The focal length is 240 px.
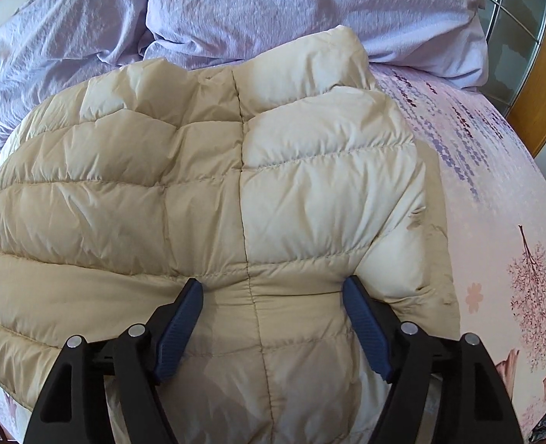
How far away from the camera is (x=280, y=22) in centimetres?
22.9

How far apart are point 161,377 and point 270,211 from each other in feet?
0.272

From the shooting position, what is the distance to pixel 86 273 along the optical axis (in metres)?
0.091

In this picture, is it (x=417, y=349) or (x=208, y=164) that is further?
(x=208, y=164)

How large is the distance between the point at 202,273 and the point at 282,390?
6.9 cm

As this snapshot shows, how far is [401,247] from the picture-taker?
3.59 inches

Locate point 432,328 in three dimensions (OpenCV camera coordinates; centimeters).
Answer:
(6.7, 4.5, 7.7)

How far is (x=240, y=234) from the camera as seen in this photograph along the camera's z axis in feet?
0.371

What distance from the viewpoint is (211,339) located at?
0.326ft

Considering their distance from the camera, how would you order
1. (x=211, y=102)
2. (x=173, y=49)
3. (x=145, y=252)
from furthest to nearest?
1. (x=173, y=49)
2. (x=211, y=102)
3. (x=145, y=252)

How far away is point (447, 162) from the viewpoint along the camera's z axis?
18.7 centimetres

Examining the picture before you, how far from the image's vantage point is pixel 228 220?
115 millimetres

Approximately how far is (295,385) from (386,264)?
0.067m

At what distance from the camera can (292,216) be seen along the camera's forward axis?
10.7cm

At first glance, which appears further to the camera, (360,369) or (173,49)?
(173,49)

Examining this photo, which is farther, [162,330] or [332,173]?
[332,173]

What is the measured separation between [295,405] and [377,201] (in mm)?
99

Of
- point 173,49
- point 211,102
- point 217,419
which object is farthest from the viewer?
point 173,49

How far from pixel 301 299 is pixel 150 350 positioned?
73 millimetres

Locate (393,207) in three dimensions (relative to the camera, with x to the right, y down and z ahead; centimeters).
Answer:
(5.4, -0.6, 9.8)

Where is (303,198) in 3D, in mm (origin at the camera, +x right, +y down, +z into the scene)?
(14, -11, 108)

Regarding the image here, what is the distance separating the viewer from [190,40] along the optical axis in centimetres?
24.4

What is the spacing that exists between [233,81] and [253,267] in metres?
0.130
